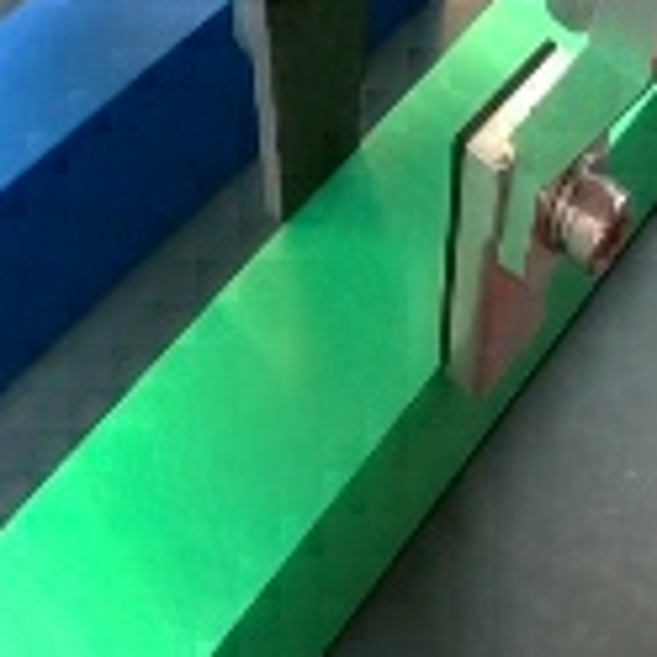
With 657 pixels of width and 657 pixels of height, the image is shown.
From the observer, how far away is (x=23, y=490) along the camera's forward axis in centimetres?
18.1

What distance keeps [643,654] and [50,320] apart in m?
0.14

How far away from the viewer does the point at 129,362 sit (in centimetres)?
19.5

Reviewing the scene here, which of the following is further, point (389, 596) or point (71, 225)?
point (71, 225)

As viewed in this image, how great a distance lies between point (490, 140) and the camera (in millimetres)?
121

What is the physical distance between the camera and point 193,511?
0.14 meters

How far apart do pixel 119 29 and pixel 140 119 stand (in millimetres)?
17

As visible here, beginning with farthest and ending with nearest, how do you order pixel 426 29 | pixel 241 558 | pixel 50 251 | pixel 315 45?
pixel 426 29 → pixel 50 251 → pixel 315 45 → pixel 241 558

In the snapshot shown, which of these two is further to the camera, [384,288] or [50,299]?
[50,299]

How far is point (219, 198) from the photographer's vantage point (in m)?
0.22

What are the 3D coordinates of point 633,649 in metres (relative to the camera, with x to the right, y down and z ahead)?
(0.059, 0.046, 0.153)

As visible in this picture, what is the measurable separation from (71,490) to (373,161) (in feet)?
0.26

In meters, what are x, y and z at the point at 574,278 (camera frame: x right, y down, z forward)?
(0.054, -0.008, 0.180)

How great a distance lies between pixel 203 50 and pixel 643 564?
0.13 metres

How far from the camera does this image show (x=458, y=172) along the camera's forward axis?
0.413ft

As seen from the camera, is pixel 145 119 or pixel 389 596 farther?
pixel 145 119

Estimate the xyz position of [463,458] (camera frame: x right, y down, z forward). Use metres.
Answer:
(0.028, 0.021, 0.171)

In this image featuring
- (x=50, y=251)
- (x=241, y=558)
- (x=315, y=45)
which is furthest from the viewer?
(x=50, y=251)

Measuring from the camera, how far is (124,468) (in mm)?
146

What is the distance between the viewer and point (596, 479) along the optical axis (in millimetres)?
171

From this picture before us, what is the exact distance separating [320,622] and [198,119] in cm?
9.7

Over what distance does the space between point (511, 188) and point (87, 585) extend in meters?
0.08

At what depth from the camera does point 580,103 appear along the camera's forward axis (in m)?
0.12
